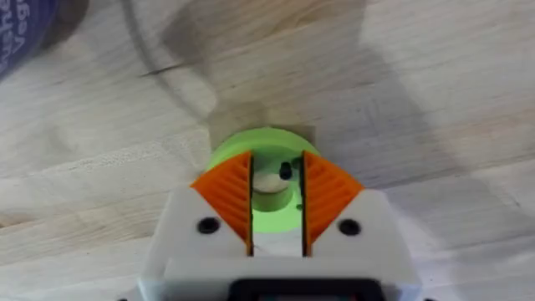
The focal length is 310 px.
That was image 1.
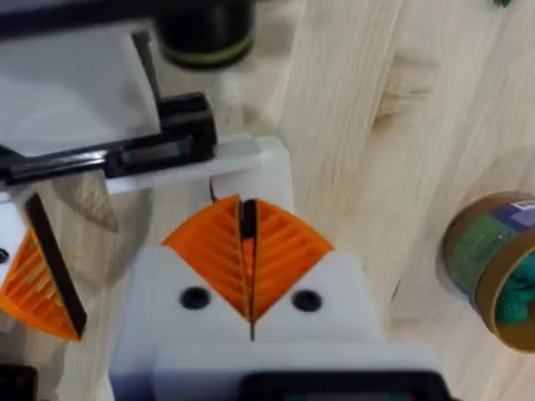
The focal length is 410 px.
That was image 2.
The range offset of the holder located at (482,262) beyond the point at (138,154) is 22.3 cm.
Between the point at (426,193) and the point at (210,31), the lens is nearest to the point at (210,31).
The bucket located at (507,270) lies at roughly 36.7 cm from the camera.
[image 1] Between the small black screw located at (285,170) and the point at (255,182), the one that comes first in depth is the small black screw located at (285,170).
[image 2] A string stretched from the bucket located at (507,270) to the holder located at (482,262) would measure 3.0 cm.
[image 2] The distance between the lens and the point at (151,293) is 14.0 cm.
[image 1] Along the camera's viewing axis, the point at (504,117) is 20.4 cm out.
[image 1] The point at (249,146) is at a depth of 20.4 cm.
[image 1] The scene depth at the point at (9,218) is 27.1 cm.
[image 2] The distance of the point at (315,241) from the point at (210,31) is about 11.9 cm.
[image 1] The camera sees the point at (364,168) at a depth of 23.0 cm.
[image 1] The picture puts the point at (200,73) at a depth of 19.4 cm.
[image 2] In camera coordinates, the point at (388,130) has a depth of 40.3 cm.
